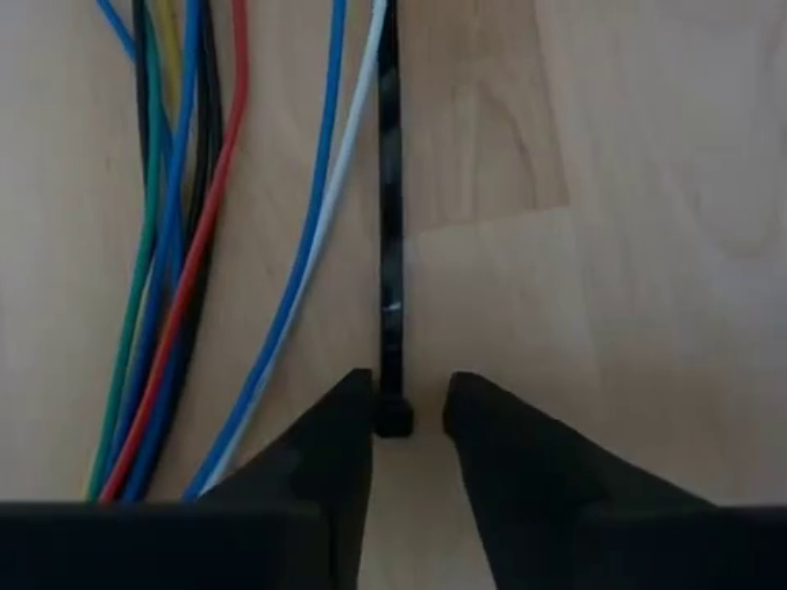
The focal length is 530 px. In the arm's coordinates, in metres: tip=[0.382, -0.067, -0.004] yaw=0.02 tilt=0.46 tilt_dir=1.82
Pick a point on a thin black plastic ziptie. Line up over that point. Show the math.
Thin black plastic ziptie: at (394, 415)
Where the gripper would land: (420, 392)
Offset right in the picture ~ -0.005 m
Offset up in the picture ~ -0.004 m
Picture right, in the arm's axes = (cos(yaw), sin(yaw)) = (cos(0.02), sin(0.02)) = (1.000, 0.020)
Picture up, in the arm's axes = (-sin(yaw), cos(yaw)) = (-0.020, 1.000)
Move = offset right * picture right + offset up * picture up = -0.005 * (1.000, 0.020) + (-0.004) * (-0.020, 1.000) = (-0.005, -0.004) m
New position = tip + move = (0.382, -0.067) + (-0.005, -0.004) = (0.377, -0.071) m
Length of the move = sqrt((-0.005)**2 + (-0.004)**2) = 0.006 m
Lined up before the move (within 0.02 m)? 0.006 < 0.02, so yes
